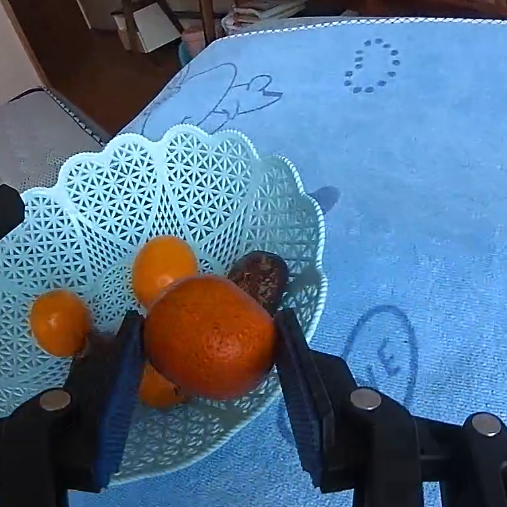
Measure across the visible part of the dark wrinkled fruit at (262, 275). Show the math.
True size ≈ 2.7 cm
Endpoints: (241, 257), (284, 293)
Apparent size = √((284 - 241)² + (293 - 257)²) = 56 px
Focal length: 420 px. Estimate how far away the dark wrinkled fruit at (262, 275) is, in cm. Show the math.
Depth = focal length × true size / apparent size = 420 × 2.7 / 56 = 20.2 cm
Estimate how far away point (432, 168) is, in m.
0.248
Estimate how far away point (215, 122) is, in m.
0.367
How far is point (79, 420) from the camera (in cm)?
7.4
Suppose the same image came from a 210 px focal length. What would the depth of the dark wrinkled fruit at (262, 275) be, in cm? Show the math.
Depth = focal length × true size / apparent size = 210 × 2.7 / 56 = 10.1 cm
